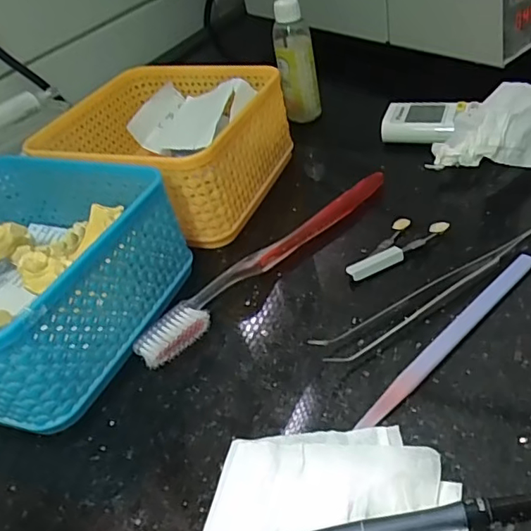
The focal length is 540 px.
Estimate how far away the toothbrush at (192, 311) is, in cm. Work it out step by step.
Opposite edges: (141, 358), (374, 173)
Real size parallel to the image plane: about 17.2 cm
Size in pixels = sqrt((374 - 141)^2 + (358 - 173)^2) = 298 px
Distance from the camera = focal length * real size / size in pixels = 540 * 17.2 / 298 = 31.2 cm
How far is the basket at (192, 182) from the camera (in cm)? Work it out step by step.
Opposite edges: (22, 150), (293, 150)
Real size parallel to the image plane: about 18.5 cm
Size in pixels = 293 - 22 = 271 px
Distance from the camera = focal length * real size / size in pixels = 540 * 18.5 / 271 = 36.9 cm
